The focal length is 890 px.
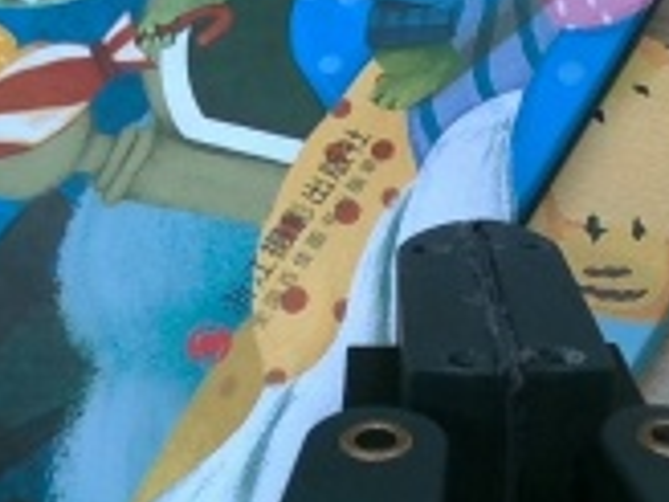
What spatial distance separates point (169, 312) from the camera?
0.328 ft

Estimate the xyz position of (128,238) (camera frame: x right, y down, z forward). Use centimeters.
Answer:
(-2.4, -0.1, 10.6)

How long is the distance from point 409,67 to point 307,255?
3.0 cm

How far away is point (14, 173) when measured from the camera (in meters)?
0.117

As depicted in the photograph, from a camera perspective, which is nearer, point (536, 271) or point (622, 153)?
point (536, 271)

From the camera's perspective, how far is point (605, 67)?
0.109m

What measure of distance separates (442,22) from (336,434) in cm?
6.9

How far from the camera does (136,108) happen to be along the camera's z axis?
4.73 inches

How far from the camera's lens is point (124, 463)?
9.3cm

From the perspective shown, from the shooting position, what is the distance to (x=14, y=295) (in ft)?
0.345

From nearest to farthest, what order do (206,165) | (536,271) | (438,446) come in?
(438,446) → (536,271) → (206,165)

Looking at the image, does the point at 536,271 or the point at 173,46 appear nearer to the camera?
the point at 536,271

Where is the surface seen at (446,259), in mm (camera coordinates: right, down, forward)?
(12, 1, 89)

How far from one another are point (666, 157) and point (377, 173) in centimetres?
4.3

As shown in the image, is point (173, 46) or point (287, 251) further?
point (173, 46)

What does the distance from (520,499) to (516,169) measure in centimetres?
4.2

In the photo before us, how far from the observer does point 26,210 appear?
0.113 m

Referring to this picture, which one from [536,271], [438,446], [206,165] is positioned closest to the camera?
[438,446]

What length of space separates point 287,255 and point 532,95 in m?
0.035

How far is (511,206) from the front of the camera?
99 millimetres

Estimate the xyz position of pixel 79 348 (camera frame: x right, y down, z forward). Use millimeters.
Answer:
(-28, 11, 100)

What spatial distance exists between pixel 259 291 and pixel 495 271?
0.089 ft

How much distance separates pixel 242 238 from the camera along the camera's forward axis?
10.3 centimetres
